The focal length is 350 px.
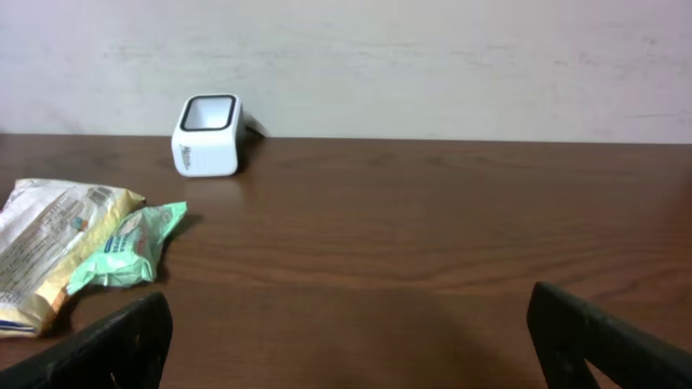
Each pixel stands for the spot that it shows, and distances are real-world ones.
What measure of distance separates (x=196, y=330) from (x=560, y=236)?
1.208 feet

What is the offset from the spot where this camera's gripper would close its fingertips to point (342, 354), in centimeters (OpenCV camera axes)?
(0.0, 8.6, 16.6)

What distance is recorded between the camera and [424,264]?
1.120 ft

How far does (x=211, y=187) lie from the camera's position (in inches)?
18.68

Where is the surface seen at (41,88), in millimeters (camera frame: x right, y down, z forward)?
(-526, -183, 607)

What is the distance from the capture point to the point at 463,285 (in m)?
0.32

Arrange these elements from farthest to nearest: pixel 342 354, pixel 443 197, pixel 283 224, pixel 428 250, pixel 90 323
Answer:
pixel 443 197 → pixel 283 224 → pixel 428 250 → pixel 90 323 → pixel 342 354

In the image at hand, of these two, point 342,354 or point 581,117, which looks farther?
point 581,117

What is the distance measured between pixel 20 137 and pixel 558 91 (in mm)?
937

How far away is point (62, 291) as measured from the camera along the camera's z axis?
0.30 m

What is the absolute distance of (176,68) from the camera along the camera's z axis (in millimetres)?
571

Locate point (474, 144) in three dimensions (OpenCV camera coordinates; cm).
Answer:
(21.5, -8.0, 57.4)

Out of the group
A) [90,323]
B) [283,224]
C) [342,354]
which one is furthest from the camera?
[283,224]

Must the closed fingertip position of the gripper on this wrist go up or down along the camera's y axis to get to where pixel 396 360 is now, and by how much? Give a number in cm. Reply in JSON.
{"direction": "down", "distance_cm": 8.8}

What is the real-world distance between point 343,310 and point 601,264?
254 millimetres

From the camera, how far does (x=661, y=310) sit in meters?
0.29

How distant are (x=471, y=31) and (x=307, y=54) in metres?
0.25

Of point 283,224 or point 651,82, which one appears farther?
point 651,82

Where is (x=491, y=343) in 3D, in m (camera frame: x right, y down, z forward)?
(0.114, 0.115, 0.266)

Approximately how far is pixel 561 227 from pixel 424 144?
9.87 inches

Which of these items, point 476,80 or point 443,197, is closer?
point 443,197

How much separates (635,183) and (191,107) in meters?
0.62

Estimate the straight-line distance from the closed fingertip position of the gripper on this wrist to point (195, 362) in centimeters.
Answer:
21.6

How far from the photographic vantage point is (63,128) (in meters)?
0.64

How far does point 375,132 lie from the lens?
59.9cm

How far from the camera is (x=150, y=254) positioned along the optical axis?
0.33 metres

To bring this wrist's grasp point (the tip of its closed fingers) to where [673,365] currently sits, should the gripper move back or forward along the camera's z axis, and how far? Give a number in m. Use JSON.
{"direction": "back", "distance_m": 0.040}
